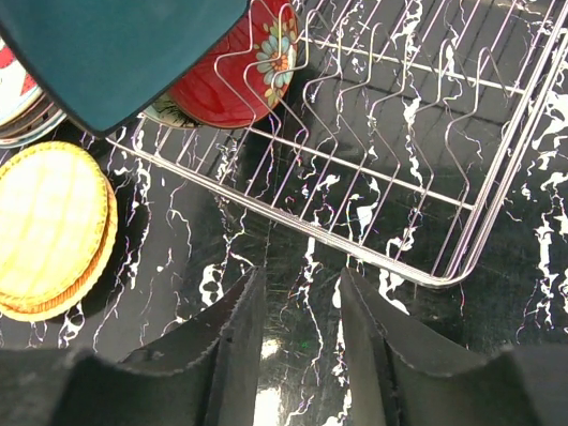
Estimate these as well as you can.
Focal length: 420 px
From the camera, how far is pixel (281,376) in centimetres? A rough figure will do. 35
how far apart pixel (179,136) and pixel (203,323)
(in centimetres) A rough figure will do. 40
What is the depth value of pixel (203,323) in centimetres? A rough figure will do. 9
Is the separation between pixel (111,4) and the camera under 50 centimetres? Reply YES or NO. YES
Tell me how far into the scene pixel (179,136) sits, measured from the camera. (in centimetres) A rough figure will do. 47
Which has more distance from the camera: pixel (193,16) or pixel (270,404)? pixel (270,404)
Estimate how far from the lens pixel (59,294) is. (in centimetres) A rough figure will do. 42
